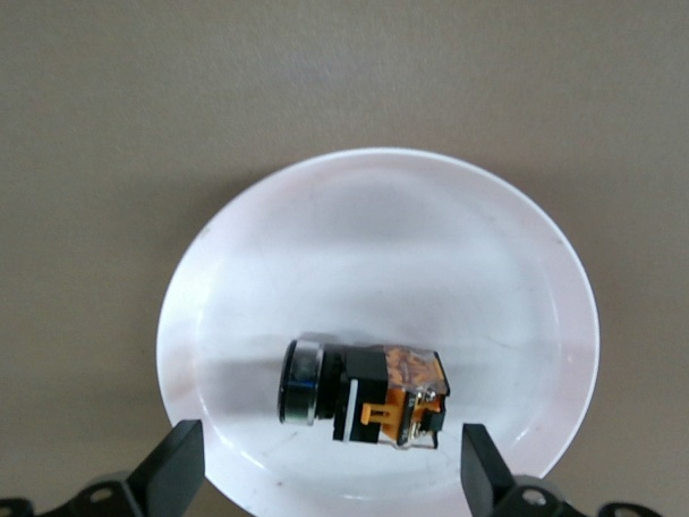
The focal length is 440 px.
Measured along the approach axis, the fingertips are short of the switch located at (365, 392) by 5 mm.
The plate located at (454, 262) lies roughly 86 mm from the fingertips.
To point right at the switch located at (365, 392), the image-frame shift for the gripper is up.
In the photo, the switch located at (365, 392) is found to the right of the gripper.
